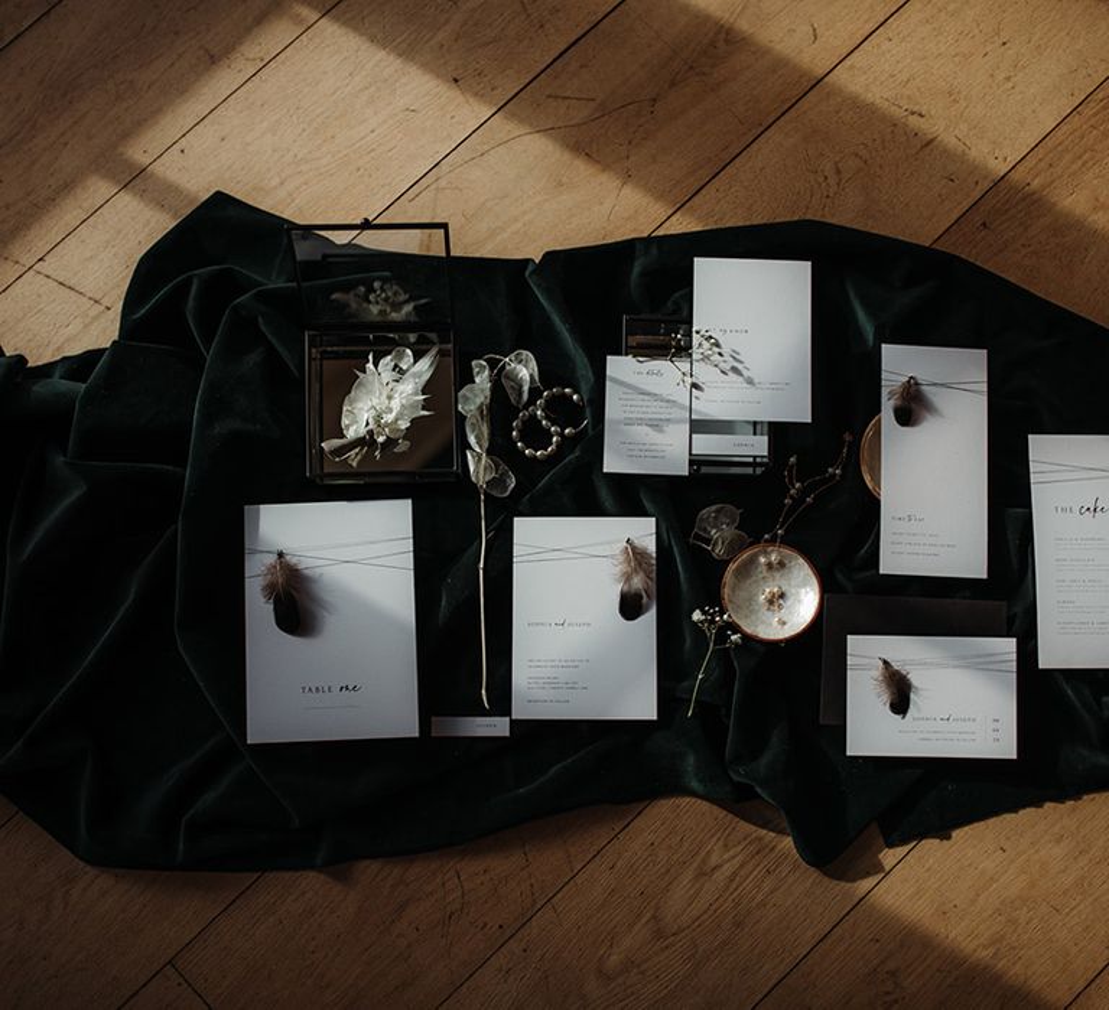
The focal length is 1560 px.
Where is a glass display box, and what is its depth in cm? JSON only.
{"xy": [377, 351], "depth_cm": 137.0}
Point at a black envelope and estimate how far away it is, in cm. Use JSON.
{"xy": [893, 625], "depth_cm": 137.6}
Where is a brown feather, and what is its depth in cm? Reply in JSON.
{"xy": [283, 592], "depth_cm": 134.4}
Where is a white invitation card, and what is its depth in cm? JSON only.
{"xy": [329, 622], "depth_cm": 135.8}
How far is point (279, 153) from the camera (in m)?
1.480
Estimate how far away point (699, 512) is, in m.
1.379
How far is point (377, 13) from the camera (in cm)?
149.4
